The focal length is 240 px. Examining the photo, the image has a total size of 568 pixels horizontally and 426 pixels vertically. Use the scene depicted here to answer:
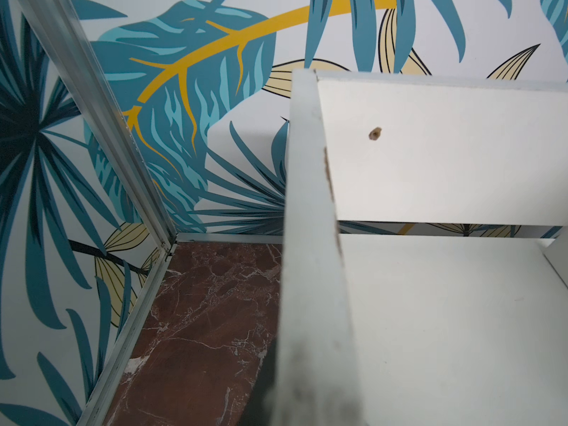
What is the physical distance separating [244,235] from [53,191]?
0.970ft

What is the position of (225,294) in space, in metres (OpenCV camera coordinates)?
(-0.101, 0.134, 0.425)

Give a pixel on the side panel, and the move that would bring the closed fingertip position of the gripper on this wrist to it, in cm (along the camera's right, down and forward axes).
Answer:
[310,221], offset (-0.1, -4.8, -4.5)

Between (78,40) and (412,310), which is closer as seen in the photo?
(412,310)

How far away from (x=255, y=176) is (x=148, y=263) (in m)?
0.286

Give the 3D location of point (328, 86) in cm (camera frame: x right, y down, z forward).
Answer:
(2.0, -5.3, 10.6)

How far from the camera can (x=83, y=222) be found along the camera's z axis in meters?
0.352

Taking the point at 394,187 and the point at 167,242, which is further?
the point at 167,242

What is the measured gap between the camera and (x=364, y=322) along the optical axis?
14.3 cm

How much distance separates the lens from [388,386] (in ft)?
0.398

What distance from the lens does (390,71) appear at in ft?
1.026

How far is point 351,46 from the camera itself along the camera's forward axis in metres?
0.296

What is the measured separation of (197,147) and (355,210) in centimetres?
32.9

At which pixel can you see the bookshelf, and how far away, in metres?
(438, 313), 0.146 metres

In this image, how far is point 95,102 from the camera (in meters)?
0.337

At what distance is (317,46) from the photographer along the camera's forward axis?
0.299 meters

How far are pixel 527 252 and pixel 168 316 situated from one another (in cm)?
46.0

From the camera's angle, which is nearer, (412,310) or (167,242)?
(412,310)

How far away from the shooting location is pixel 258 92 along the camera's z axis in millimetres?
340
